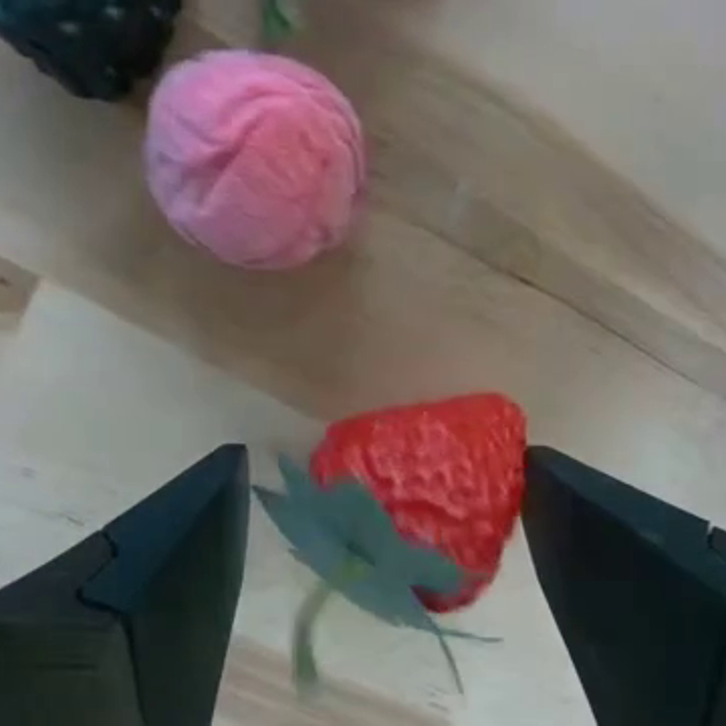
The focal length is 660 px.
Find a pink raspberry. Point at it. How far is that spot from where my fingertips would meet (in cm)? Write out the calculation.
Where the fingertips would meet: at (407, 476), depth ≈ 10.9 cm
Pink raspberry: at (253, 156), depth ≈ 7.3 cm
Forward = object depth - fingertip depth = 7.3 - 10.9 = -3.6 cm
Right of the fingertips ≈ -2.1 cm
Down from the fingertips ≈ -4.2 cm
Straight-line distance = √(forward² + right² + down²) = √((-3.6)² + (-2.1)² + (-4.2)²) = 5.9 cm
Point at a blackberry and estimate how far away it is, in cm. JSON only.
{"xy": [81, 31], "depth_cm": 7.6}
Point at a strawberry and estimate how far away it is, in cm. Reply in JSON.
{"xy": [426, 495], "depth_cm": 9.7}
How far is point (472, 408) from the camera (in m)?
0.10
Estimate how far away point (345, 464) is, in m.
0.10
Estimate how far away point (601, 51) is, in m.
0.10
